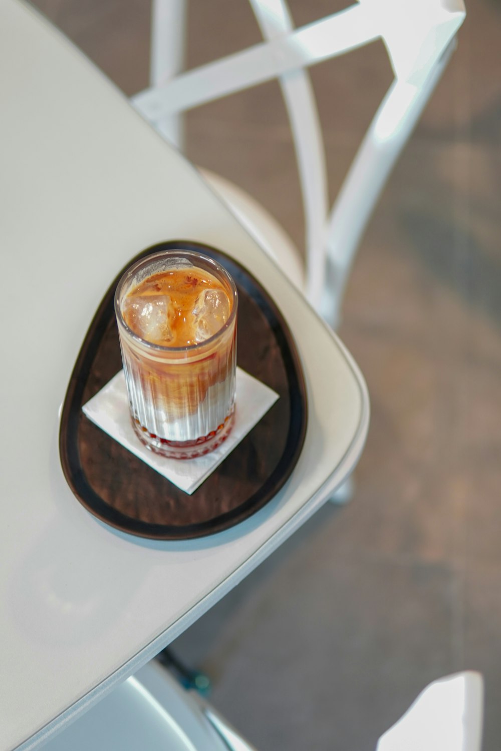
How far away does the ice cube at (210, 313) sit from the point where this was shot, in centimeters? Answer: 66.9 centimeters
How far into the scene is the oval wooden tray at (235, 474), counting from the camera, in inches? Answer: 28.7 inches
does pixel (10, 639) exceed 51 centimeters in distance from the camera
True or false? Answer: True
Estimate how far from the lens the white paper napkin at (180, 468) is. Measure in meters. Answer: 0.728 meters
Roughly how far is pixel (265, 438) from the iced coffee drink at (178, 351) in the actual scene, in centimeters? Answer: 12.7 centimeters
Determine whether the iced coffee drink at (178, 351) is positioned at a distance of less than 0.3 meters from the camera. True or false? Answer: False
